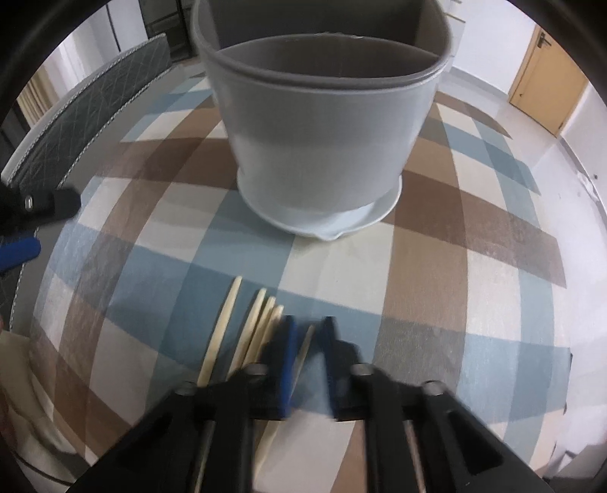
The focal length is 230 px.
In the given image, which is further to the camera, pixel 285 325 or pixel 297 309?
pixel 297 309

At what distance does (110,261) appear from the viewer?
0.144 metres

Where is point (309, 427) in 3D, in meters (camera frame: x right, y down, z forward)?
(0.000, 0.091, 0.106)

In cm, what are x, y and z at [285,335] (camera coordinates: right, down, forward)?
(-1.1, 3.3, 10.4)

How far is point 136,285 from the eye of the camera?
5.38 inches

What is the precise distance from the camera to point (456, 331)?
4.99 inches

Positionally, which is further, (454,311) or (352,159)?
(454,311)

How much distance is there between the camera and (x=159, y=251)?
14.7 centimetres

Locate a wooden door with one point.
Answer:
[546,95]

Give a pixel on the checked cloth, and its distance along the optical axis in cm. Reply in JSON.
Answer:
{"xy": [474, 266], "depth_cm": 14.5}

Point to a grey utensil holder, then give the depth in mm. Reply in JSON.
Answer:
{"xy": [323, 133], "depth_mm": 73}

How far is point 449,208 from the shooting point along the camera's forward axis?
16.6cm

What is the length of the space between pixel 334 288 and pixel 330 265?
0.049 feet

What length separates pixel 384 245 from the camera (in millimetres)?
150

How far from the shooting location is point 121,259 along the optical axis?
145 mm

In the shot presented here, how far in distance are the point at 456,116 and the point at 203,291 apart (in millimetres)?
372

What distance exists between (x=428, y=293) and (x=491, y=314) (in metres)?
0.059

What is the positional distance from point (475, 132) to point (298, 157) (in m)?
0.305

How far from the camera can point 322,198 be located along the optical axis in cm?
11.1

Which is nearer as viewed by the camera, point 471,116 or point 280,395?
point 280,395
